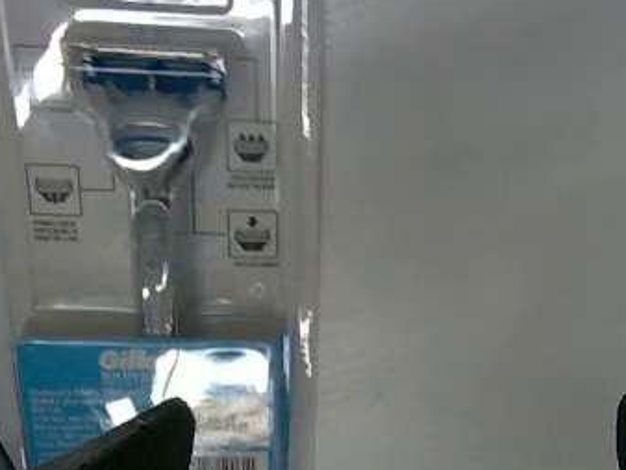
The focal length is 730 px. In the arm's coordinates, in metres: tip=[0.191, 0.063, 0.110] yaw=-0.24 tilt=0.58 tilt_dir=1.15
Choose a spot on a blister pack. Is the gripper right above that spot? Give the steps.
Blister pack: at (145, 69)
Where the gripper would land: (364, 280)
Gap right in the picture ≈ -0.063 m
Gap up in the picture ≈ 0.070 m
Picture right, in the arm's axes = (cos(yaw), sin(yaw)) = (cos(-0.24), sin(-0.24)) = (0.971, -0.238)
Picture up, in the arm's axes = (-sin(yaw), cos(yaw)) = (0.238, 0.971)
Move = gap right · picture right + gap up · picture up = -0.063 · (0.971, -0.238) + 0.070 · (0.238, 0.971) = (-0.045, 0.083) m
Goal = tip + move = (0.191, 0.063) + (-0.045, 0.083) = (0.146, 0.146) m
Distance to move = √((-0.045)² + 0.083²) = 0.094 m
Lined up (within 0.02 m)? 0.094 ≥ 0.02, so no
